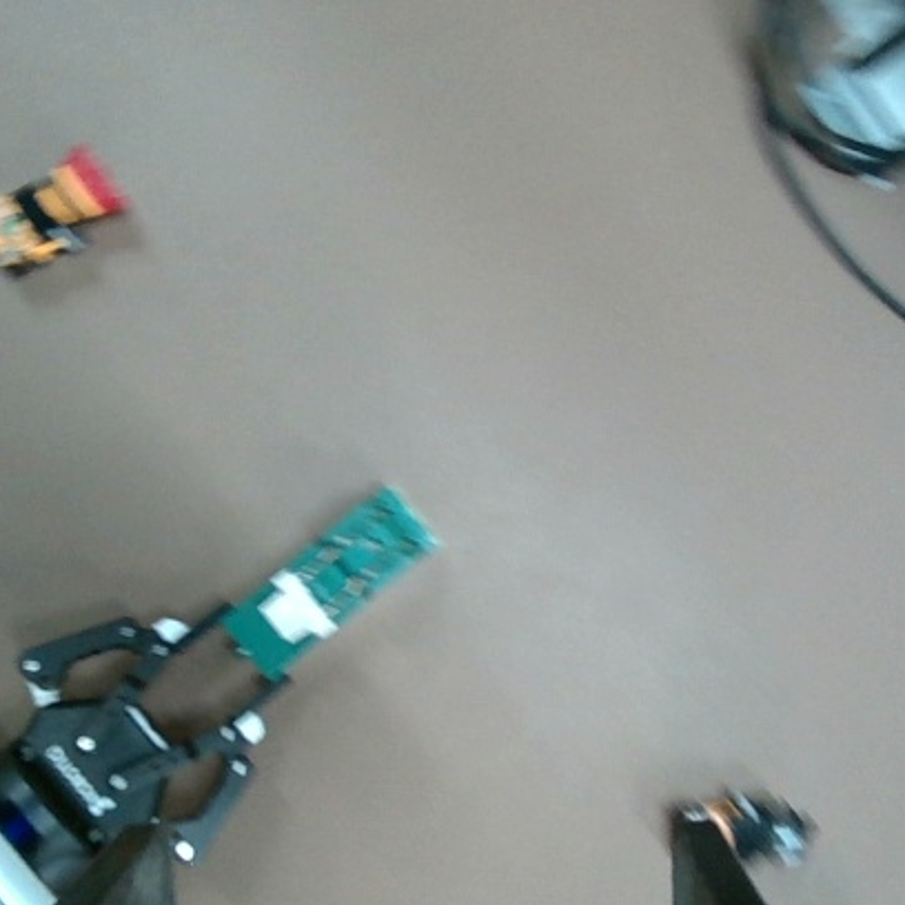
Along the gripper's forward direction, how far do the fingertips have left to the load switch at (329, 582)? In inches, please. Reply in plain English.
The forward offset of the load switch at (329, 582) from the gripper's fingertips along the approach axis is 12.1 in.
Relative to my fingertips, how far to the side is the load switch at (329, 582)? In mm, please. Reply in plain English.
The lateral shift required before the jaws line up with the load switch at (329, 582) is 66 mm left.
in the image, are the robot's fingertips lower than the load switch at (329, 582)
Yes.
